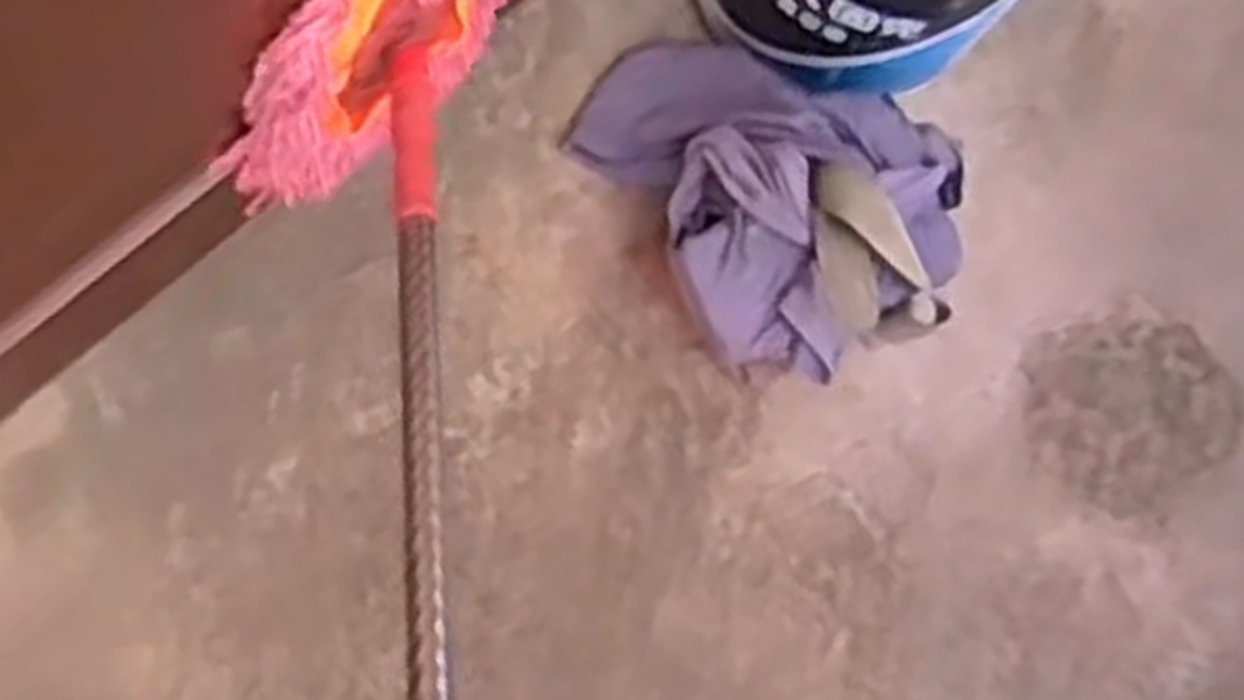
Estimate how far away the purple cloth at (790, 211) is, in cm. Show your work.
Endpoints: (563, 150), (961, 150)
Actual size ≈ 32.6 cm
Size in pixels = 961 − 563 = 398 px
Focal length ≈ 1520 px
Distance = focal length × actual size / size in pixels = 1520 × 32.6 / 398 = 124.5 cm
